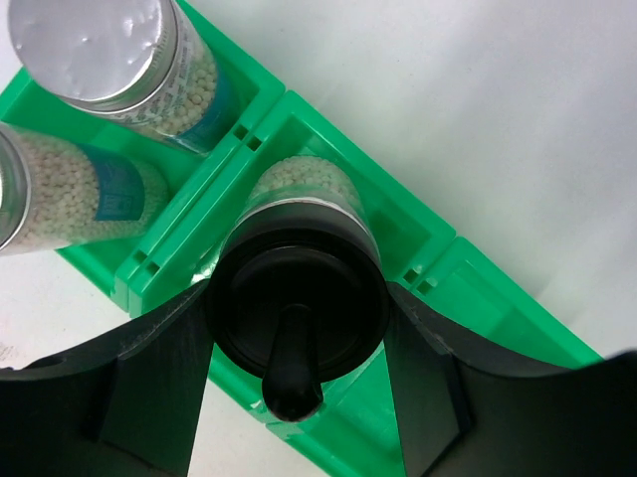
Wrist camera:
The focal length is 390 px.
How far into the scene is the spot at pixel column 286, row 386, counting from the camera?
[a] 0.091 m
[b] 0.040 m
[c] 0.060 m
[d] 0.138 m
Answer: a
the depth at the spot at pixel column 406, row 172?
[a] 0.475 m
[b] 0.284 m
Answer: b
Roughly how far is the spot at pixel column 286, row 386 from the spot at pixel column 184, row 207 in the actual scene?
[a] 0.218 m
[b] 0.146 m
Answer: b
The spot at pixel column 553, row 262 from the spot at pixel column 272, row 201, distance?
[a] 0.244 m
[b] 0.439 m
[c] 0.790 m
[d] 1.422 m
Answer: a
Depth-wise, the spot at pixel column 32, row 98 or the spot at pixel column 272, row 201: which comes first?
[a] the spot at pixel column 32, row 98
[b] the spot at pixel column 272, row 201
Answer: b
